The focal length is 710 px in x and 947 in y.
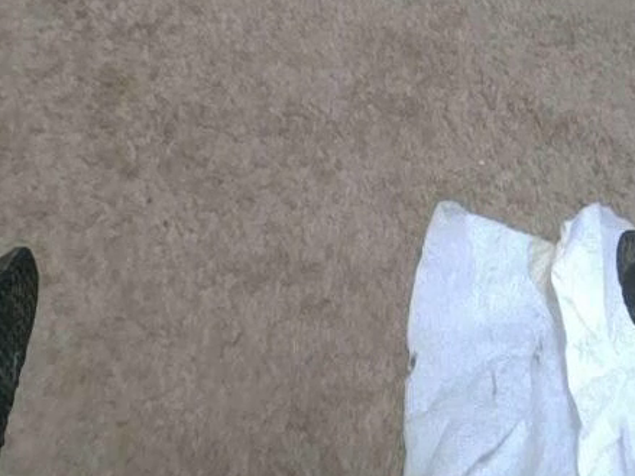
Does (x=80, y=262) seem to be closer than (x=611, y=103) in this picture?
Yes

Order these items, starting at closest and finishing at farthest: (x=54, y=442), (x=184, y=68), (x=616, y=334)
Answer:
(x=54, y=442), (x=616, y=334), (x=184, y=68)

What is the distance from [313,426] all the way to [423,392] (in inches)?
1.36

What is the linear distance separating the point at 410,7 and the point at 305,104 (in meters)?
0.078

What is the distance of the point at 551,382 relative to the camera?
0.708 ft

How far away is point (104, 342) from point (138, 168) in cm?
5.6

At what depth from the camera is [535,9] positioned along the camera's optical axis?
0.348 meters

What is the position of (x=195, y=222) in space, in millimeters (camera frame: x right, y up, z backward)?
(-41, 4, -234)

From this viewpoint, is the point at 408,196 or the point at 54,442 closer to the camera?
the point at 54,442

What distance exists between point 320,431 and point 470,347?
0.052 m

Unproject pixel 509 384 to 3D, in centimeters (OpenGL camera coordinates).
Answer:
(5.7, -3.3, -21.2)

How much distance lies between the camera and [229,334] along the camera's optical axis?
0.213 m

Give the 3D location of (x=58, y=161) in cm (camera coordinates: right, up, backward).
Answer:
(-8.8, 2.0, -23.4)

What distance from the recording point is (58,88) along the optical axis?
0.252 m

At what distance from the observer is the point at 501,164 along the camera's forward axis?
0.929 ft

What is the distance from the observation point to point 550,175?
11.26 inches

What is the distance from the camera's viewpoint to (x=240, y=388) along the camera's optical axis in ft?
0.670

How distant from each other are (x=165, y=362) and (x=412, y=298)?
81mm

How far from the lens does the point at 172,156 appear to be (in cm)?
24.7

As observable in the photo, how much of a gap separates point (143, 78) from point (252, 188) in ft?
0.187

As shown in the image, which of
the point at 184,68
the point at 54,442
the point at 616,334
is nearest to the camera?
the point at 54,442

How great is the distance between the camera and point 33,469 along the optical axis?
0.177 m

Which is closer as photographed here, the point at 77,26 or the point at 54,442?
the point at 54,442
